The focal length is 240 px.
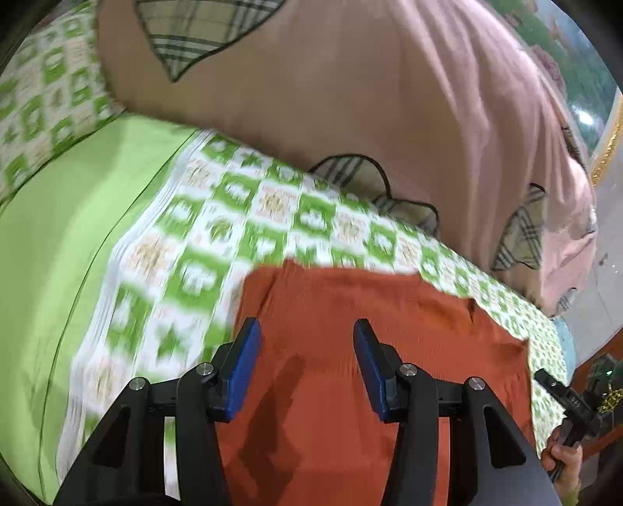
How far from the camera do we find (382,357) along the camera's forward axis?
0.083 meters

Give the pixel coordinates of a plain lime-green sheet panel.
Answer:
[47, 241]

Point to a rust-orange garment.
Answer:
[347,335]

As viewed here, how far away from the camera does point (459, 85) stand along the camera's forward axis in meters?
0.156

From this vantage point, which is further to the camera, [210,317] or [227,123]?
[227,123]

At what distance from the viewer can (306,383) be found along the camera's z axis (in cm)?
15.1

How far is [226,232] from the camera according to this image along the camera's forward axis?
191 mm

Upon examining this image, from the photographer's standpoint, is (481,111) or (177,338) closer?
(177,338)

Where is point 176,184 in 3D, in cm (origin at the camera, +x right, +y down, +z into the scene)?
(-12.1, -7.0, 19.2)

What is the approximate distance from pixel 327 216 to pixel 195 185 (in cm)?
13.6

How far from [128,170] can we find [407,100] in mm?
285

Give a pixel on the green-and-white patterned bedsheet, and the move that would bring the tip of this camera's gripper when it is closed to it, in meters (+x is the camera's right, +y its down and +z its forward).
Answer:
(218, 218), offset (-0.076, -0.071, 0.063)

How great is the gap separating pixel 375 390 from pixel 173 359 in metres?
0.124

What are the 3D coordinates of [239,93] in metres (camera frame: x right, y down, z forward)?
(-0.073, -0.180, 0.206)

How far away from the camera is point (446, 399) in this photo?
0.204ft

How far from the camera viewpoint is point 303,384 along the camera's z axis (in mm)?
150

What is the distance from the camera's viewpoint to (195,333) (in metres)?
0.144

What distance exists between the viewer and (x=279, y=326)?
0.165 m

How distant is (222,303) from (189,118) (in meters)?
0.229
